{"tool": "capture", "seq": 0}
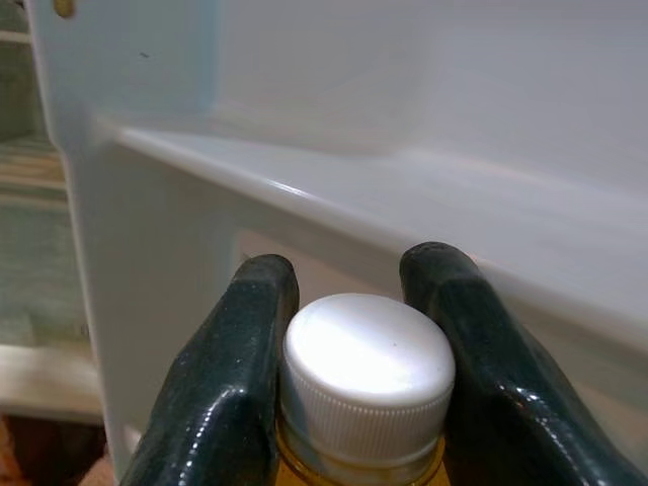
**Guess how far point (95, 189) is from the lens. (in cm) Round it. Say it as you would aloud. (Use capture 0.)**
Twenty-two centimetres

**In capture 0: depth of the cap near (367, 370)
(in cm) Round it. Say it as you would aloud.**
Six centimetres

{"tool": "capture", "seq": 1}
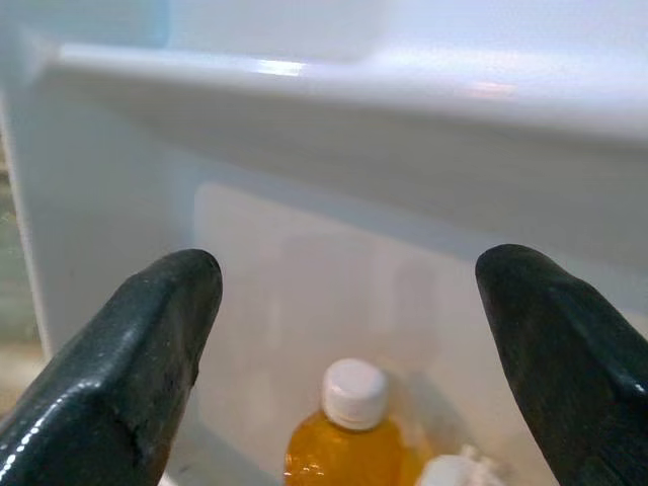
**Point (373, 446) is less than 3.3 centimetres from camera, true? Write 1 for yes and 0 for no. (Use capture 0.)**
0

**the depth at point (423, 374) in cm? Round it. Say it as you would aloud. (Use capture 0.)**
Six centimetres

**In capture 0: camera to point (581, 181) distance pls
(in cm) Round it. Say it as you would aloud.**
Thirteen centimetres

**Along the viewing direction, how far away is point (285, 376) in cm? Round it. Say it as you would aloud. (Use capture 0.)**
Six centimetres

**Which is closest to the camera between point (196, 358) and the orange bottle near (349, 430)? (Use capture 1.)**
Point (196, 358)

